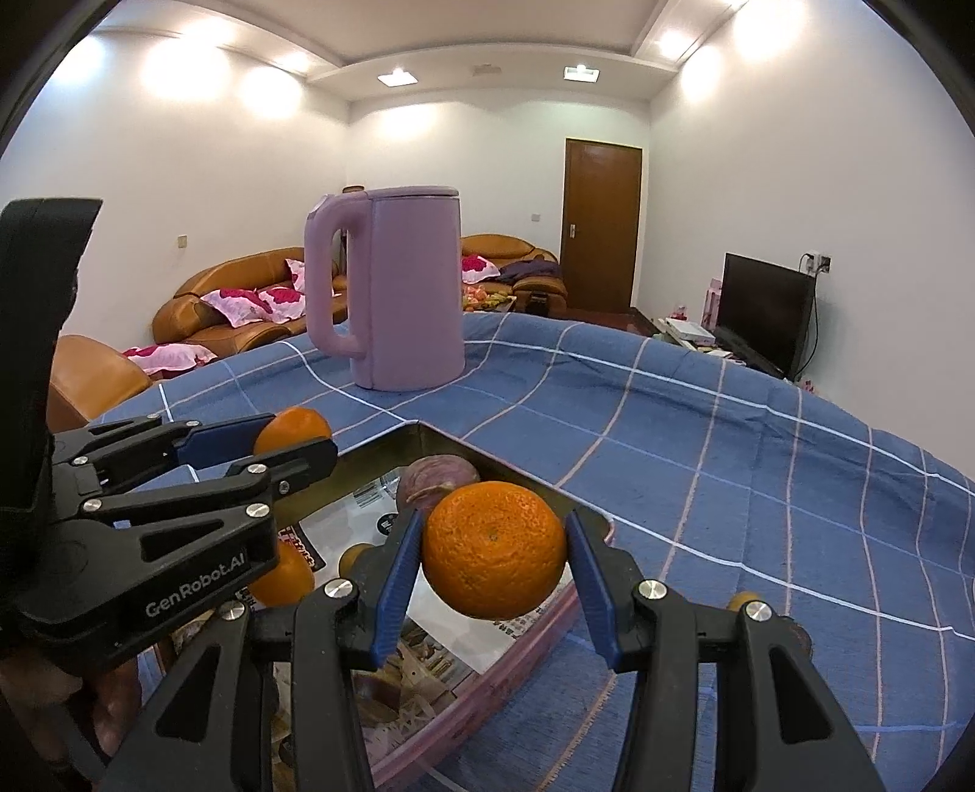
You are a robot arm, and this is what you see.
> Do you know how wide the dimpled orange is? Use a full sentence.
The real-world width of the dimpled orange is close to 1.7 inches.
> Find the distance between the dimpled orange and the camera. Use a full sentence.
The camera is separated from the dimpled orange by 3.9 inches.
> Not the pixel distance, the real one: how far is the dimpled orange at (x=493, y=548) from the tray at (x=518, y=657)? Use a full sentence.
The tray lies at a distance from the dimpled orange of about 1.9 inches.
